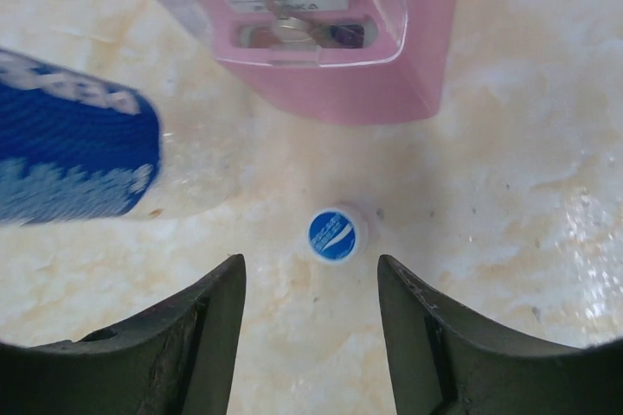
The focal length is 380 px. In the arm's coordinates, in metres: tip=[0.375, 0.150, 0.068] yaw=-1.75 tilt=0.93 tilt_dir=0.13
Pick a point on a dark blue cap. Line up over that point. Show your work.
Dark blue cap: pixel (334, 235)
Where the gripper would land: (342, 252)
Offset right in the image ≈ -0.005 m
Offset up in the image ≈ 0.008 m
Image right, in the arm's axes = (cos(yaw), sin(yaw)) = (cos(-1.75), sin(-1.75)) = (-0.178, -0.984)
Image up, in the arm's axes = (-sin(yaw), cos(yaw)) = (0.984, -0.178)
Move = offset right × image right + offset up × image up = -0.005 × (-0.178, -0.984) + 0.008 × (0.984, -0.178) = (0.009, 0.003) m
Target = tip + move = (0.375, 0.150) + (0.009, 0.003) = (0.384, 0.153) m
Length of the move = √(0.009² + 0.003²) = 0.009 m
Lined up before the move (within 0.02 m)? 0.009 < 0.02, so yes
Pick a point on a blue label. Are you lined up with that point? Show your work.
Blue label: pixel (50, 164)
Where the gripper would land: (342, 252)
Offset right in the image ≈ -0.068 m
Offset up in the image ≈ 0.034 m
Image right, in the arm's axes = (cos(yaw), sin(yaw)) = (cos(-1.75), sin(-1.75)) = (-0.178, -0.984)
Image up, in the arm's axes = (-sin(yaw), cos(yaw)) = (0.984, -0.178)
Move = offset right × image right + offset up × image up = -0.068 × (-0.178, -0.984) + 0.034 × (0.984, -0.178) = (0.046, 0.061) m
Target = tip + move = (0.375, 0.150) + (0.046, 0.061) = (0.421, 0.211) m
Length of the move = √(0.046² + 0.061²) = 0.076 m
Lined up (within 0.02 m)? 0.076 ≥ 0.02, so no
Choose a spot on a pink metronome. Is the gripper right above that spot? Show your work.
Pink metronome: pixel (336, 60)
Where the gripper would land: (342, 252)
Offset right in the image ≈ 0.014 m
Offset up in the image ≈ 0.072 m
Image right, in the arm's axes = (cos(yaw), sin(yaw)) = (cos(-1.75), sin(-1.75)) = (-0.178, -0.984)
Image up, in the arm's axes = (-sin(yaw), cos(yaw)) = (0.984, -0.178)
Move = offset right × image right + offset up × image up = 0.014 × (-0.178, -0.984) + 0.072 × (0.984, -0.178) = (0.068, -0.027) m
Target = tip + move = (0.375, 0.150) + (0.068, -0.027) = (0.443, 0.123) m
Length of the move = √(0.068² + (-0.027)²) = 0.073 m
Lined up (within 0.02 m)? 0.073 ≥ 0.02, so no
